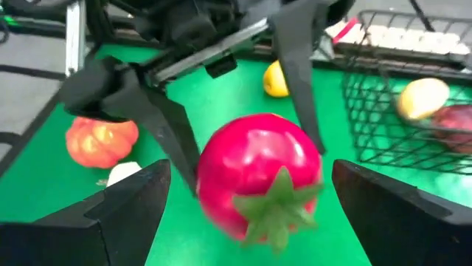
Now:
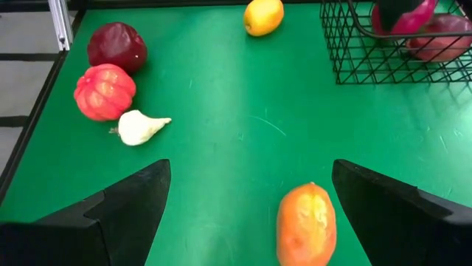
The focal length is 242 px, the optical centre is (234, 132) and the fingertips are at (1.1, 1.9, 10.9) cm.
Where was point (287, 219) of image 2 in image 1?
out of view
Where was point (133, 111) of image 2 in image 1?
[130, 163]
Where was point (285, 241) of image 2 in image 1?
out of view
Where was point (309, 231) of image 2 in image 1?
out of view
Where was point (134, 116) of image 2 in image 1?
[130, 167]
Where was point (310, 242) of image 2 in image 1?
out of view
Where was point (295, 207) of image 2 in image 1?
out of view
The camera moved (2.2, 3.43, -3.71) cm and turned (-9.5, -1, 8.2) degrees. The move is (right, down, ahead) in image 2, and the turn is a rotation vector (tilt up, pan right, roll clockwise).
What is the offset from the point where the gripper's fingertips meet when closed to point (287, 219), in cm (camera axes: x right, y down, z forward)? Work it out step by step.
In image 1: out of view, so can't triangulate
Estimated depth ≈ 23.8 cm
Right of the camera = (x − centre x) × depth / focal length = (287 − 234) × 23.8 / 242 = 5.2 cm
Down from the camera = (y − centre y) × depth / focal length = (219 − 132) × 23.8 / 242 = 8.6 cm
From the fingertips = (right, down, depth) − fingertips = (5.2, 8.6, 23.8) − (1.1, 1.9, 10.9) = (4.1, 6.7, 12.9) cm
Would the fingertips close on that exact spot? no
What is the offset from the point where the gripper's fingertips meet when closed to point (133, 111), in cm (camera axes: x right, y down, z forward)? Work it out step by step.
In image 1: (130, 163)
Lens distortion: small
Corrected for the turn = (130, 163) rotated by (9.5, 1, -8.2) degrees = (139, 137)
Shift in y = 137 − 111 = 26 px
Pixels from centre = 137 − 132 = 5 px
Depth = (focal length × move down − pixels from centre × move ahead) / shift = (242 × 3.43 − 5 × (-3.71)) / 26 = (830.06 − (-18.55)) / 26 = 848.61 / 26 = 32.6 cm
Right of the camera = (x − centre x) × depth / focal length = (133 − 234) × 32.6 / 242 = -13.6 cm
Down from the camera = (y − centre y) × depth / focal length = (111 − 132) × 32.6 / 242 = -2.8 cm
From the fingertips = (right, down, depth) − fingertips = (-13.6, -2.8, 32.6) − (1.1, 1.9, 10.9) = (-14.7, -4.7, 21.7) cm
Would the fingertips close on that exact spot? no
